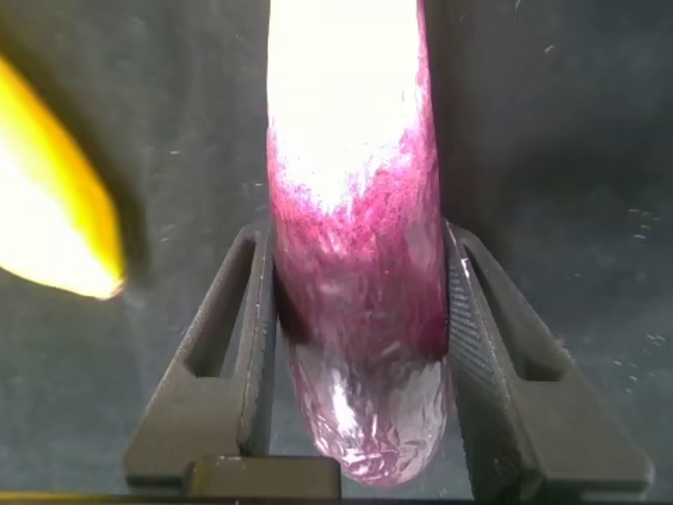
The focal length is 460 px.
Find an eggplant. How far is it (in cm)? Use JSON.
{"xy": [354, 211], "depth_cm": 9.2}
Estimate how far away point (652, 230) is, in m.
0.13
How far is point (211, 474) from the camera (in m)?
0.06
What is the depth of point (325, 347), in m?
0.10
